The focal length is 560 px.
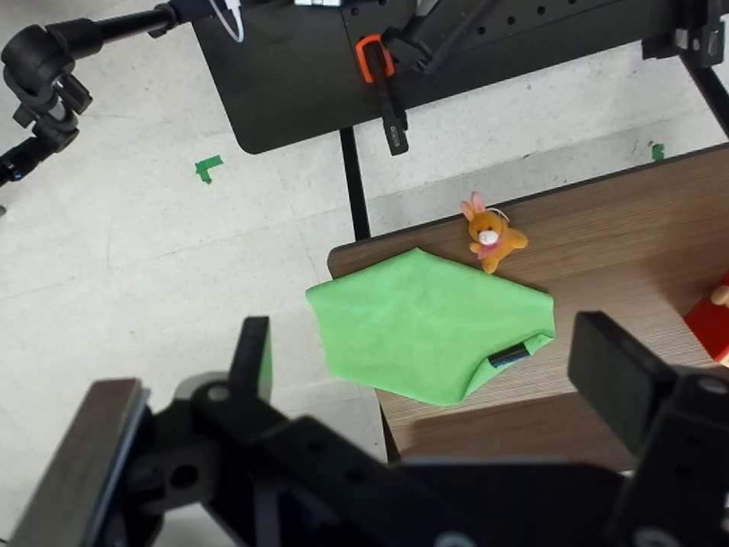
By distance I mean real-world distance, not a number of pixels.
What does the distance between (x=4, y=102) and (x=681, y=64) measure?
1.598 m

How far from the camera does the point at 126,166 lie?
57.22 inches

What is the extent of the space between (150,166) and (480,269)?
3.510 ft

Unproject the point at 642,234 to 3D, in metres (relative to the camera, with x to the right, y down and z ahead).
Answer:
(0.320, -0.045, 0.666)

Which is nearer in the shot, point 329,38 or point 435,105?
point 329,38

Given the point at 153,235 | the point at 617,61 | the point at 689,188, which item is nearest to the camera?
the point at 689,188

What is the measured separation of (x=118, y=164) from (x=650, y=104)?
4.286 feet

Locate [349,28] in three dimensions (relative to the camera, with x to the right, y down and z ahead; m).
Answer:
(-0.018, -0.282, 0.641)

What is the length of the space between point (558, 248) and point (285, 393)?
128.7cm

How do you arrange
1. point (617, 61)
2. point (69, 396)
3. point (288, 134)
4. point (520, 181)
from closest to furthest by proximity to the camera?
point (288, 134), point (617, 61), point (520, 181), point (69, 396)

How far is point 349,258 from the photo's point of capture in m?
0.712

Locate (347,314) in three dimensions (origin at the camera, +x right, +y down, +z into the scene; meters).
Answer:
(-0.024, 0.055, 0.740)

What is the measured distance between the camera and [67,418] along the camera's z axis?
192.1 centimetres

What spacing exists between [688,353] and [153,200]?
1285 mm

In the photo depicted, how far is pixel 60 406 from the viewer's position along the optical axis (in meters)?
1.892

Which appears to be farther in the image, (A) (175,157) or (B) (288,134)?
(A) (175,157)

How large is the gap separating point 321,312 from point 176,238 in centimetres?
94.9

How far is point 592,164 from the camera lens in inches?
53.80

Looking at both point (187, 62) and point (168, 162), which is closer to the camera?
point (187, 62)

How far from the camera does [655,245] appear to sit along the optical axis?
26.42 inches

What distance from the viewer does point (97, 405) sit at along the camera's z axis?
0.321 feet

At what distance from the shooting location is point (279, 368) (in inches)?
68.80

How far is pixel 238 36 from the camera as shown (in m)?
0.652
